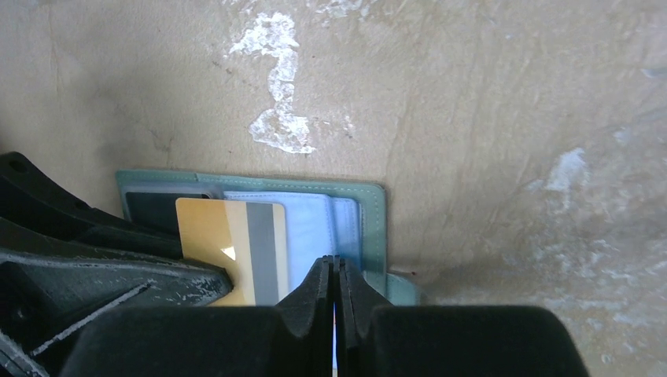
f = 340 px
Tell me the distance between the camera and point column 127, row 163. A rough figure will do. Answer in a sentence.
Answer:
The range from the camera to point column 127, row 163 is 20 cm.
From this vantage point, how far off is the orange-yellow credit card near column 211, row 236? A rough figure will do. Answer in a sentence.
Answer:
The distance between the lens and the orange-yellow credit card near column 211, row 236 is 17 cm.
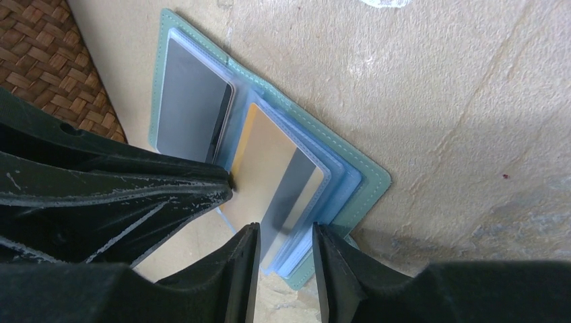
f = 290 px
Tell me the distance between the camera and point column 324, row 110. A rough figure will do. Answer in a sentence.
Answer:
The range from the camera to point column 324, row 110 is 14 cm.
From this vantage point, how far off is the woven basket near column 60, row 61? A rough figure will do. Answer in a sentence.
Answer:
The distance between the lens and the woven basket near column 60, row 61 is 23 cm.
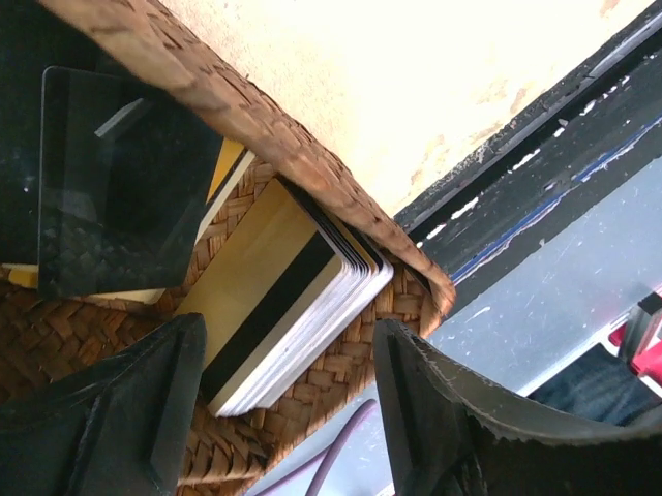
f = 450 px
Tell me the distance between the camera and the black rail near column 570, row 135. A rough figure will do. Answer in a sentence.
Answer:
The range from the camera to the black rail near column 570, row 135 is 28 cm.
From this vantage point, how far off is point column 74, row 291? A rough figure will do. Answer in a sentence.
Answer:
The distance between the lens and point column 74, row 291 is 16 cm.
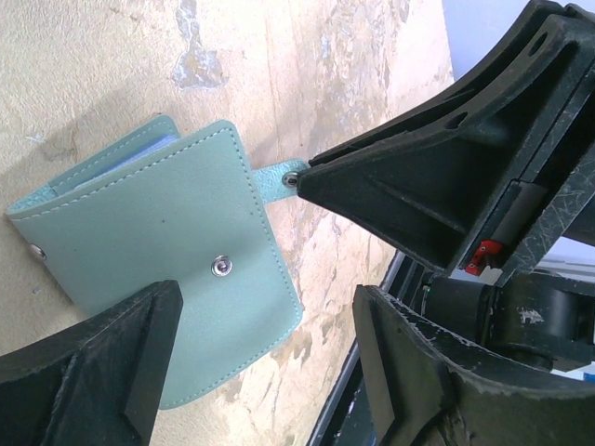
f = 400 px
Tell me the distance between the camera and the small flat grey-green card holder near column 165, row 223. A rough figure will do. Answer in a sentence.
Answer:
The range from the camera to the small flat grey-green card holder near column 165, row 223 is 14 cm.
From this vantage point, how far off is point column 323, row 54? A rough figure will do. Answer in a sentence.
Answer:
The distance between the lens and point column 323, row 54 is 27 cm.
